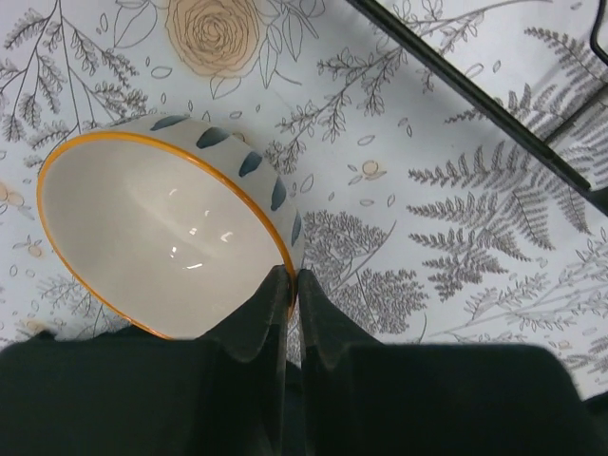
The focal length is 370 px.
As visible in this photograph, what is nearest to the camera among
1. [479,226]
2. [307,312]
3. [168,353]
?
[168,353]

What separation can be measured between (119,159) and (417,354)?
14.7 centimetres

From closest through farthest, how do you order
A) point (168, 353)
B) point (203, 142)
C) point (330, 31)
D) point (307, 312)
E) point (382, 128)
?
point (168, 353) < point (307, 312) < point (203, 142) < point (330, 31) < point (382, 128)

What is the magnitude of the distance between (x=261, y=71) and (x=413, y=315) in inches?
6.60

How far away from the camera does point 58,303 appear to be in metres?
0.257

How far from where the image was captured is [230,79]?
163 mm

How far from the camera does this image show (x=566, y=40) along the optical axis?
14.4 cm

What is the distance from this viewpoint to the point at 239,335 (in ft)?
0.267

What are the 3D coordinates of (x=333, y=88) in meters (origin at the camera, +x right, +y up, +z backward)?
(0.016, 0.062, -0.162)

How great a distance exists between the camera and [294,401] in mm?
262

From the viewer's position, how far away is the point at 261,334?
83 mm

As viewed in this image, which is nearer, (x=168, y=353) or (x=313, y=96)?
(x=168, y=353)

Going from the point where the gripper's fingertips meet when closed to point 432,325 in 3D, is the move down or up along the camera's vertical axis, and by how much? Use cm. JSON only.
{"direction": "down", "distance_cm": 4.2}

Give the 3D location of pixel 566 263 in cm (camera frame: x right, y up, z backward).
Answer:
(14.8, -1.8, -20.1)

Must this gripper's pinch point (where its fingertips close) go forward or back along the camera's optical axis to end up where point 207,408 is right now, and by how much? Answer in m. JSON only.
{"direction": "back", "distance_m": 0.109}

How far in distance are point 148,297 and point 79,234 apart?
43 millimetres

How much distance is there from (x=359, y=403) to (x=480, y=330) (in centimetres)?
22.8

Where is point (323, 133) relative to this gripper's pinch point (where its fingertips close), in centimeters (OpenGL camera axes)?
(1.4, 6.4, -2.4)

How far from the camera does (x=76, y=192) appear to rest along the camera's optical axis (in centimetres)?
14.6

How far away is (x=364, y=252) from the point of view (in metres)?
0.209

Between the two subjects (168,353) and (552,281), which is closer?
(168,353)

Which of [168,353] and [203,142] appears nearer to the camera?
[168,353]

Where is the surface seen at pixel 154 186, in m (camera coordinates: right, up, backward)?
(-0.063, 0.020, -0.165)

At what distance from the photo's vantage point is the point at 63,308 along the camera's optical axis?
10.19 inches

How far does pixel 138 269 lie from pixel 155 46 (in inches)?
3.95

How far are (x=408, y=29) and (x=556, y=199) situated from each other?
4.34 inches

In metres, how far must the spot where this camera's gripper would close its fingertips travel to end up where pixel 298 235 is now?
0.017
